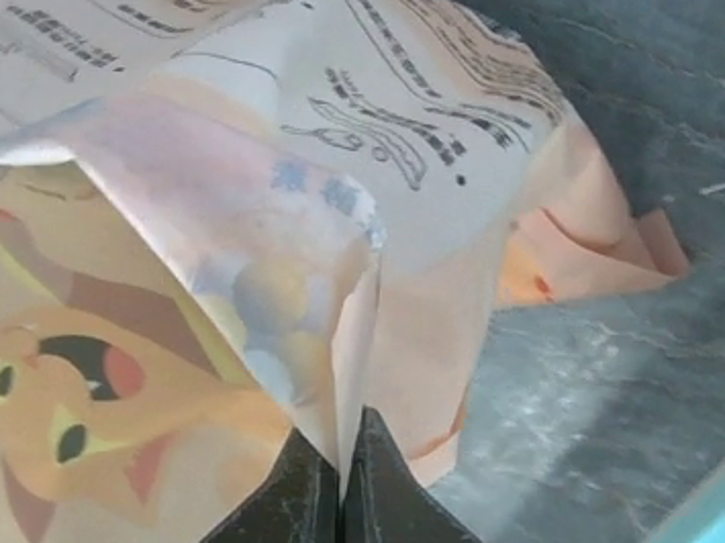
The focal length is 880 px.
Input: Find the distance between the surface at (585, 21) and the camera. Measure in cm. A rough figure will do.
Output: roughly 27 cm
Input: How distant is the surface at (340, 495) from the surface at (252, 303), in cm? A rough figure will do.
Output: roughly 3 cm
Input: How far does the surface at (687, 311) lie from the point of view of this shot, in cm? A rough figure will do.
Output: roughly 28 cm
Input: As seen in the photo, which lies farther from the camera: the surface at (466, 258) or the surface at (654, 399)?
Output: the surface at (654, 399)
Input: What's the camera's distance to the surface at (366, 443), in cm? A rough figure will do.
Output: roughly 12 cm
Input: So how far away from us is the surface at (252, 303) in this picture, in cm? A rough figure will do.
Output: roughly 12 cm
